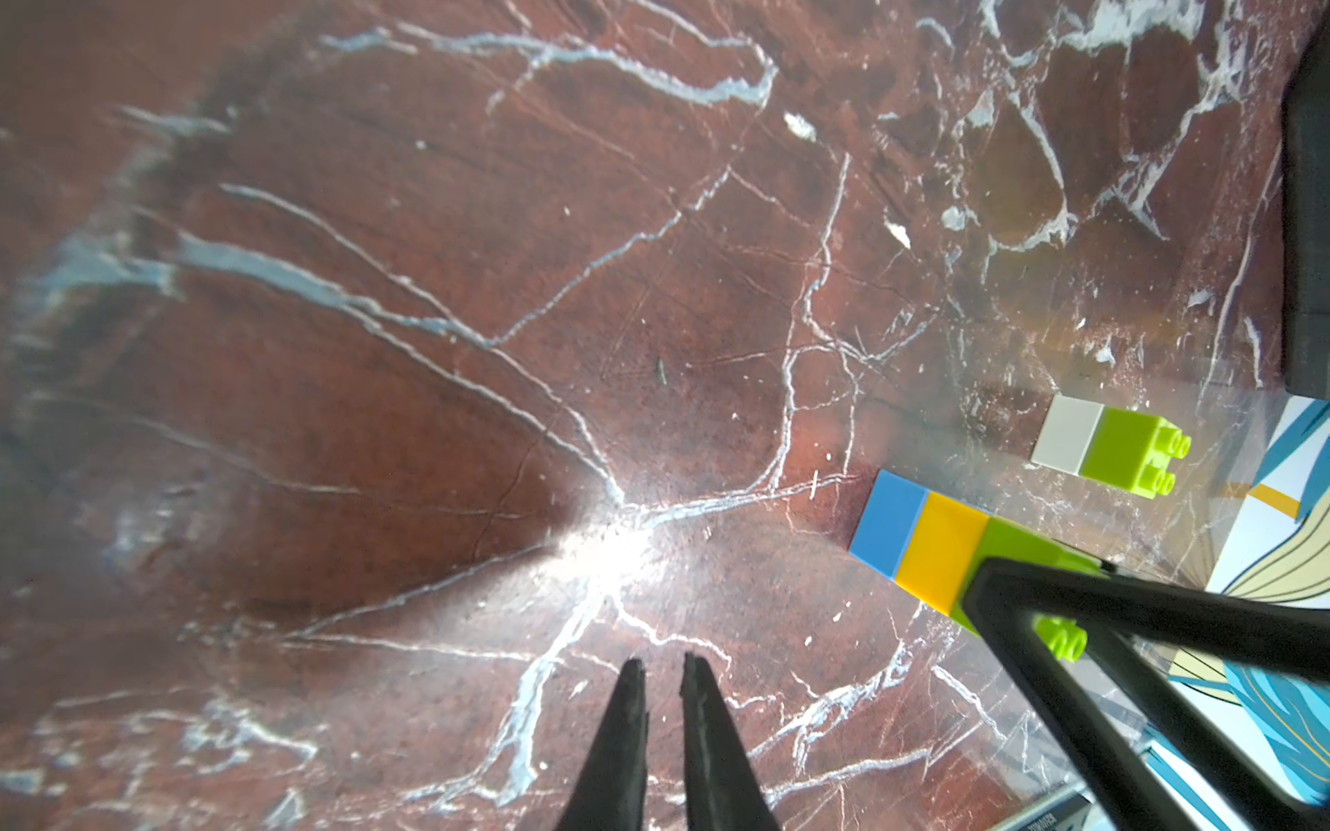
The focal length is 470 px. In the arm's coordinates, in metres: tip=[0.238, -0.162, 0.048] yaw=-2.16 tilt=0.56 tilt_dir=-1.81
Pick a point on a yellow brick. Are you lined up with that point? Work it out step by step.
Yellow brick: at (949, 529)
Going straight down, the gripper lands at: (597, 583)
Gap right in the image: about 0.108 m
Gap up in the image: about -0.001 m
Image right, in the arm's axes = (cos(yaw), sin(yaw)) = (cos(-2.16), sin(-2.16)) = (-0.556, -0.831)
Image up, in the arm's axes = (-sin(yaw), cos(yaw)) = (0.831, -0.556)
Move = gap right * image right + gap up * image up = 0.108 * (-0.556, -0.831) + (-0.001) * (0.831, -0.556) = (-0.061, -0.089) m
New position = tip + move = (0.238, -0.162) + (-0.061, -0.089) = (0.177, -0.251) m
Length of the move = sqrt((-0.061)^2 + (-0.089)^2) = 0.108 m
Lined up (within 0.02 m)? 0.108 >= 0.02, so no
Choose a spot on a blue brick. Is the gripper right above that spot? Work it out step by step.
Blue brick: at (893, 509)
Going straight down, the gripper lands at: (597, 583)
Gap right in the image: about 0.105 m
Gap up in the image: about -0.002 m
Image right, in the arm's axes = (cos(yaw), sin(yaw)) = (cos(-2.16), sin(-2.16)) = (-0.556, -0.831)
Image up, in the arm's axes = (-sin(yaw), cos(yaw)) = (0.831, -0.556)
Move = gap right * image right + gap up * image up = 0.105 * (-0.556, -0.831) + (-0.002) * (0.831, -0.556) = (-0.060, -0.086) m
New position = tip + move = (0.238, -0.162) + (-0.060, -0.086) = (0.178, -0.248) m
Length of the move = sqrt((-0.060)^2 + (-0.086)^2) = 0.105 m
Lined up (within 0.02 m)? 0.105 >= 0.02, so no
